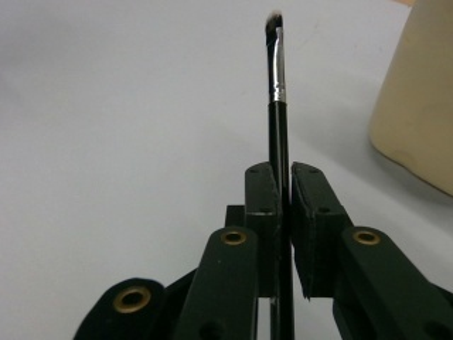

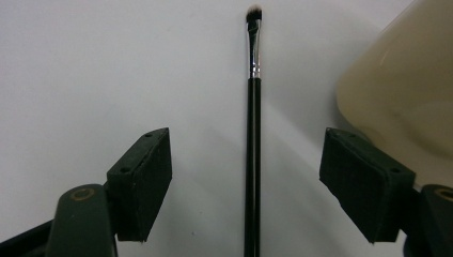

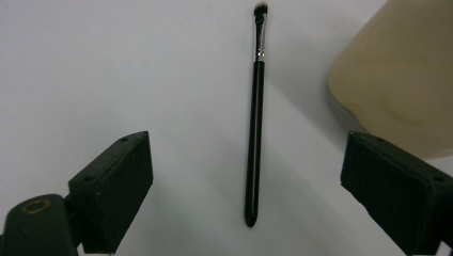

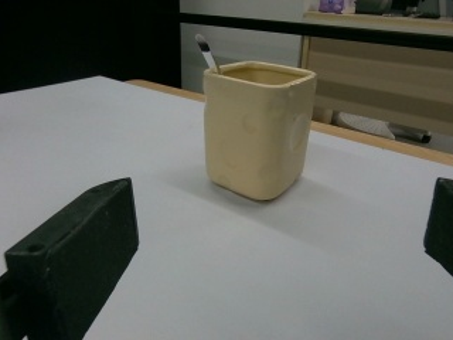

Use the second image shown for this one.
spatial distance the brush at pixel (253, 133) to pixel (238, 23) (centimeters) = 7.3
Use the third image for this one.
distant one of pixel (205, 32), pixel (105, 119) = pixel (205, 32)
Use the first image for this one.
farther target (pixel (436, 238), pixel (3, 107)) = pixel (3, 107)
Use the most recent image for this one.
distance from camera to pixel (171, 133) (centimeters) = 42.7
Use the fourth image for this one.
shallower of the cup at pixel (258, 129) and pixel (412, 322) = pixel (412, 322)
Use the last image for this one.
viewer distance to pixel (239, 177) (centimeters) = 27.5
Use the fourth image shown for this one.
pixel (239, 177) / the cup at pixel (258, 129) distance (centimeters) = 5.3
